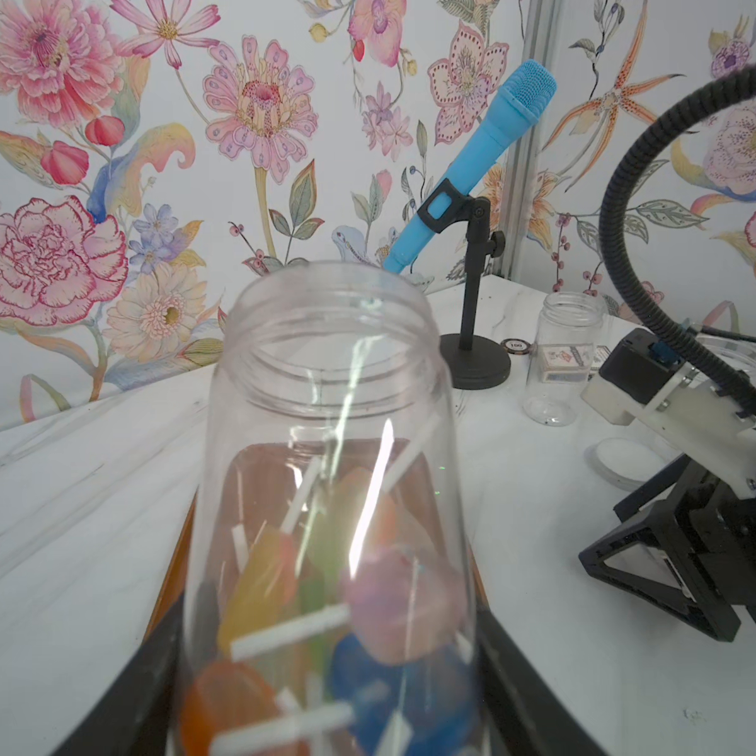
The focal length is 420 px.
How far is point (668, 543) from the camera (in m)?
0.23
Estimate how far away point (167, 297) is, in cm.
55.1
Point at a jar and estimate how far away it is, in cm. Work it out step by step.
Position in the image: (571, 313)
Opposite edges: (547, 425), (577, 293)
Size in pixels = √((577 - 547)² + (425 - 293)²) = 135 px
True size ≈ 12.9 cm
Distance = focal length × true size / size in pixels = 420 × 12.9 / 135 = 40.1 cm
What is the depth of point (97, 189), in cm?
47.1
